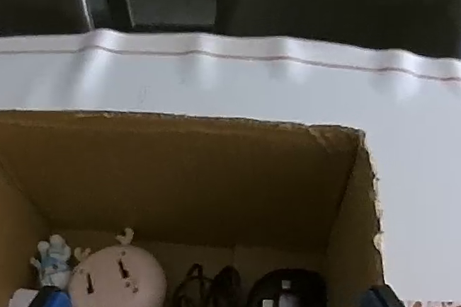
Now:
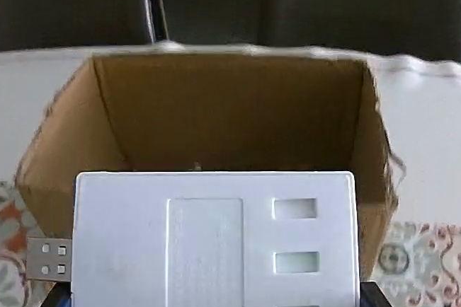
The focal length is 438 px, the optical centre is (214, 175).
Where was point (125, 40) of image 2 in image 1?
[57, 27]
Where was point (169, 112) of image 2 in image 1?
[84, 178]
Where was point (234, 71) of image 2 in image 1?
[164, 139]
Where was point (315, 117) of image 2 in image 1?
[283, 192]
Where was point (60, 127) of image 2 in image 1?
out of view
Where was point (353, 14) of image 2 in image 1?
out of view
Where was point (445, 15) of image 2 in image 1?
out of view
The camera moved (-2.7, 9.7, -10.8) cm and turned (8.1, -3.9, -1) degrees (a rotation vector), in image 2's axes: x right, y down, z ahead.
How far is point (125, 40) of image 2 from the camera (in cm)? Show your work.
Match in image 1: (57, 27)
Lens distortion: too large to triangulate
Depth ≈ 71.1 cm
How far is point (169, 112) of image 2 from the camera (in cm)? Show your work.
Match in image 1: (84, 178)
Lens distortion: too large to triangulate
Depth ≈ 39.0 cm
